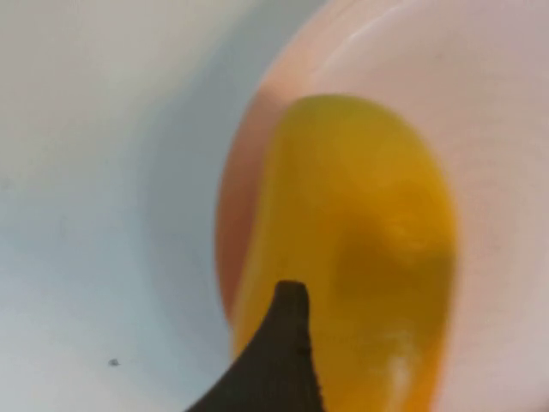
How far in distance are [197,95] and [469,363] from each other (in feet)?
0.469

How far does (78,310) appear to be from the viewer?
0.691 feet

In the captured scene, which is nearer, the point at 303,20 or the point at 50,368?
the point at 303,20

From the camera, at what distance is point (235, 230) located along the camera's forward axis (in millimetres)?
190

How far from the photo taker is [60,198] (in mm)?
203

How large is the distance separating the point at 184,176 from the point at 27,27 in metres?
0.078

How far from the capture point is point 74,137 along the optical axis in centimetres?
19.8

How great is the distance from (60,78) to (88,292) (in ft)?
0.273

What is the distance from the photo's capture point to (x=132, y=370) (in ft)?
0.700

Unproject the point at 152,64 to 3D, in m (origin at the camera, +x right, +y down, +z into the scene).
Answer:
(-0.043, -0.054, 0.190)

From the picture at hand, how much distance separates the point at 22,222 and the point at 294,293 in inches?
5.73

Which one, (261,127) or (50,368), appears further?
(50,368)

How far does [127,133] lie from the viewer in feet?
0.642

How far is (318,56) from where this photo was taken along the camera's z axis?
17.9 cm

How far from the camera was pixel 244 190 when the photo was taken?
7.37 inches

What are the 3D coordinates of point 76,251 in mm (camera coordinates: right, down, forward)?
(-77, 15, 206)

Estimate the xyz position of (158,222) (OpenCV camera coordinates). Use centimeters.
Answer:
(-4.4, 0.4, 20.1)

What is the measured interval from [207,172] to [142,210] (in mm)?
30

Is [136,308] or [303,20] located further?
[136,308]

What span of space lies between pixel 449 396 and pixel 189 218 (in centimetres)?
12.1

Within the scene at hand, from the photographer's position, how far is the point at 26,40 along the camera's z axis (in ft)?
0.632
